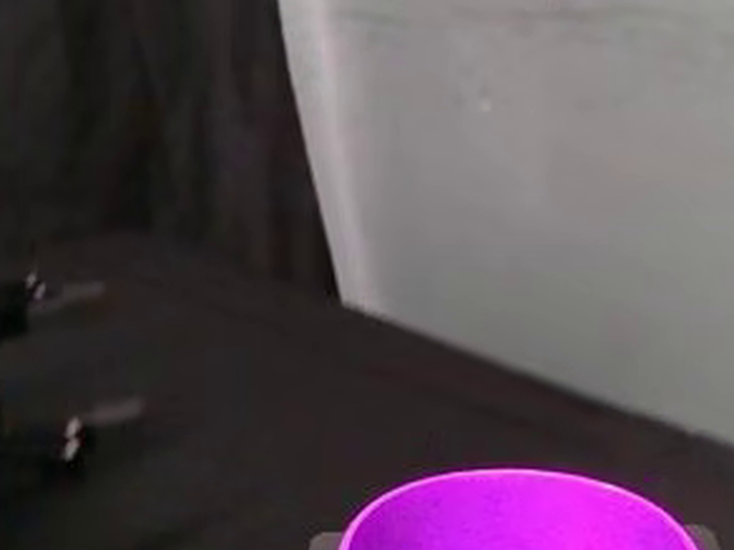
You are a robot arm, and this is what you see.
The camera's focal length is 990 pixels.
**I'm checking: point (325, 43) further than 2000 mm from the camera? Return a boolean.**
False

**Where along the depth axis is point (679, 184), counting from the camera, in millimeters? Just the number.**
805

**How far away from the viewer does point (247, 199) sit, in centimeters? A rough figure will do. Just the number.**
106

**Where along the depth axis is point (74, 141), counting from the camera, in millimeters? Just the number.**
927

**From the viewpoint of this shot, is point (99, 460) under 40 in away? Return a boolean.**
True

